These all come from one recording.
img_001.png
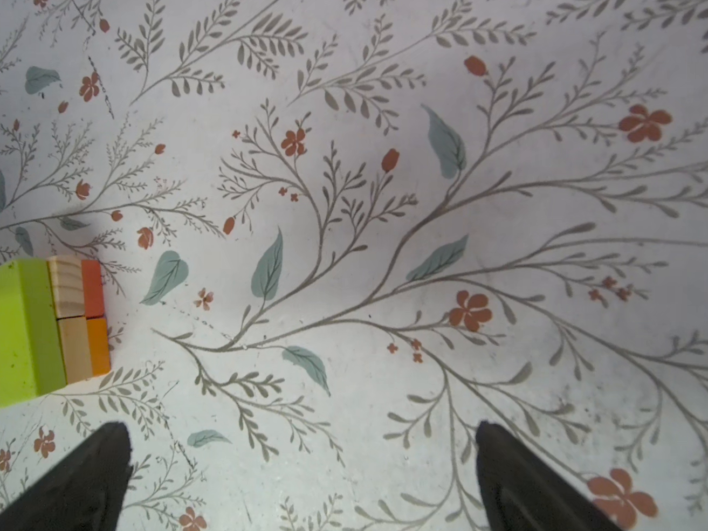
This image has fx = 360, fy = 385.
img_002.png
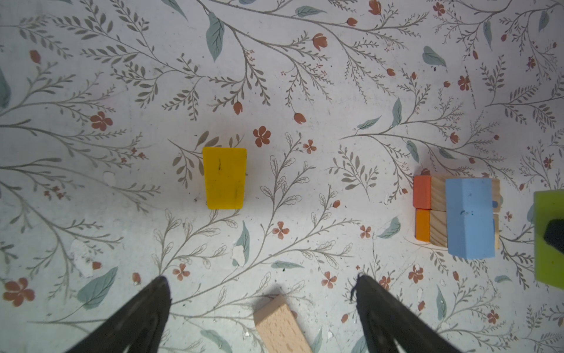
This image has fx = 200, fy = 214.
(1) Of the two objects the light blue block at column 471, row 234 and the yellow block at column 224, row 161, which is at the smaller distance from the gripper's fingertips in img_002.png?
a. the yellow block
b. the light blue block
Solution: a.
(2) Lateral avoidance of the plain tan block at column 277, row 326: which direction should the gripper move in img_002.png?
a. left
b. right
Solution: a.
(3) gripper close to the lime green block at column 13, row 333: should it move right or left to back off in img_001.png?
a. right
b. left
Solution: a.
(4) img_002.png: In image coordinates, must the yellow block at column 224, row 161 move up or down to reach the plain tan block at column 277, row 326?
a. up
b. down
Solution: b.
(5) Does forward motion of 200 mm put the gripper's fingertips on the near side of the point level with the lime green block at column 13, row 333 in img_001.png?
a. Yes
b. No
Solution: b.
